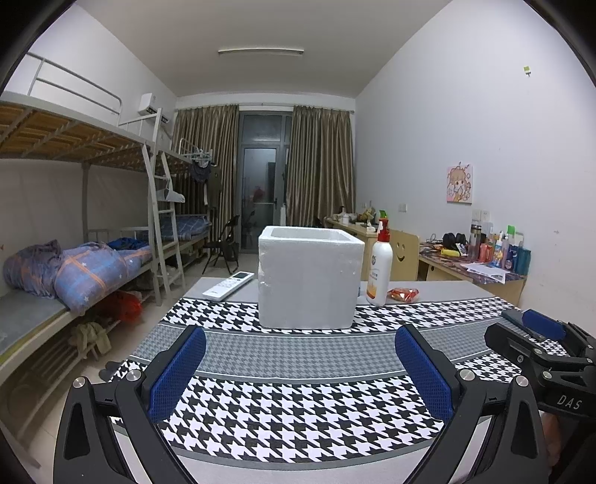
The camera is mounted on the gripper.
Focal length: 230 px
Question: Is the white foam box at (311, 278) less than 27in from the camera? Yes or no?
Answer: Yes.

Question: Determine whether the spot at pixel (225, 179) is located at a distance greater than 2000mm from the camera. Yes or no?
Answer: Yes.

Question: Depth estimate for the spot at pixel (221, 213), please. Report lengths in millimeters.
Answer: 3770mm.

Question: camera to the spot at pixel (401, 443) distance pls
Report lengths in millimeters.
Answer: 161mm.

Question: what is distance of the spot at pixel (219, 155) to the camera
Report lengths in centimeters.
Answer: 354.4cm.

